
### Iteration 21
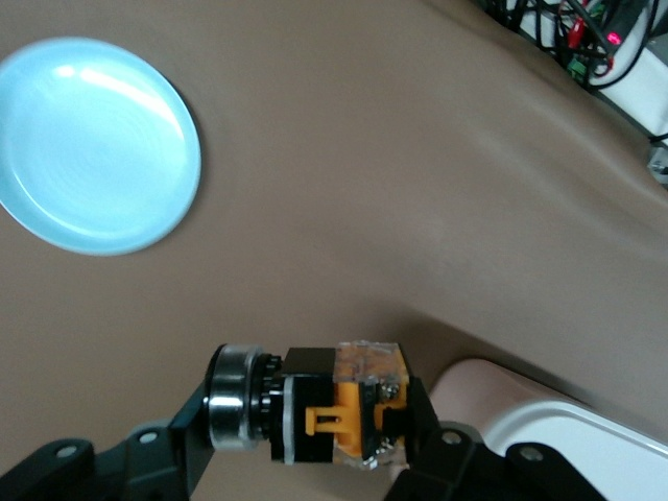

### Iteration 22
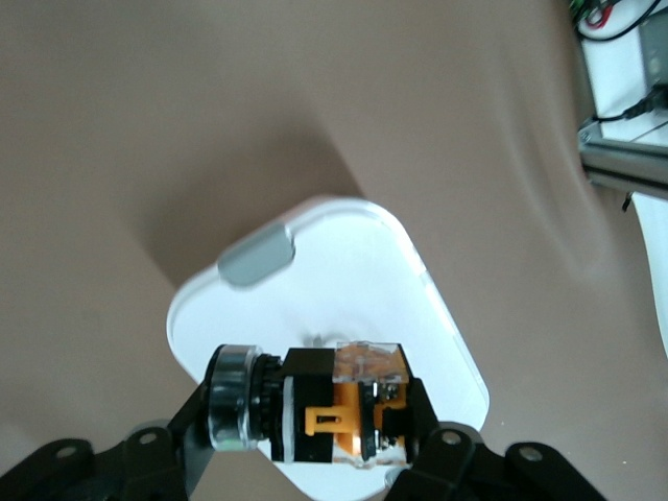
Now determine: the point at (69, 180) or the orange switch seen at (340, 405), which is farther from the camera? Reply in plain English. The point at (69, 180) is the more distant one.
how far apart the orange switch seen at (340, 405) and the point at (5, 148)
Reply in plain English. Approximately 48.1 cm.
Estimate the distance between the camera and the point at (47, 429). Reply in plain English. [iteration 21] Roughly 42.4 cm.
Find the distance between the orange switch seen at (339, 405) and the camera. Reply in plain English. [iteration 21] Its depth is about 12.5 cm.
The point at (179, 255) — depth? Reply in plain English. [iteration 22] Somewhere near 48.6 cm.
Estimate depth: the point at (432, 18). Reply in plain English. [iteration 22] Roughly 43.1 cm from the viewpoint.
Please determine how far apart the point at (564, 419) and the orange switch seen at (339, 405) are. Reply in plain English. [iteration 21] Around 29.5 cm.
